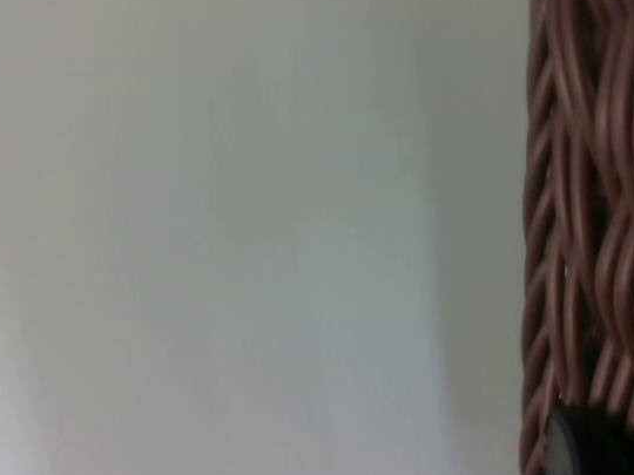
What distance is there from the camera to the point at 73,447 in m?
0.217

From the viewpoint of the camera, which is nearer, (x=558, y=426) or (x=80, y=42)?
(x=558, y=426)

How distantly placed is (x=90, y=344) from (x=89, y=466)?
0.037m

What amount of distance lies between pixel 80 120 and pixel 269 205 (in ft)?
0.196

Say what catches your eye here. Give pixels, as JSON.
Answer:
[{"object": "weave", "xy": [620, 199]}]

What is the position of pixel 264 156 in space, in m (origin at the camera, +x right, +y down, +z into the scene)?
(-0.016, -0.025, 0.224)

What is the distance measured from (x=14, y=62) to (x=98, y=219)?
0.048m

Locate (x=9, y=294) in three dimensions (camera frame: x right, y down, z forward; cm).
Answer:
(-8.7, 1.6, 20.9)

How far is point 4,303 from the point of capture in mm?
208

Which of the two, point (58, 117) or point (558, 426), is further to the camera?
point (58, 117)

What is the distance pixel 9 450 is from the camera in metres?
0.212

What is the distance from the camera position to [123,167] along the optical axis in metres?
0.215

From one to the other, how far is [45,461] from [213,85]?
4.79 inches

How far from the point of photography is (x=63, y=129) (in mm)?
211

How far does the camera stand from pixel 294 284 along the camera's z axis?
0.231 metres

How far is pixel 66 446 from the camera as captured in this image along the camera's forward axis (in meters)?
0.216

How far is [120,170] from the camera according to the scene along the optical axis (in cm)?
21.5
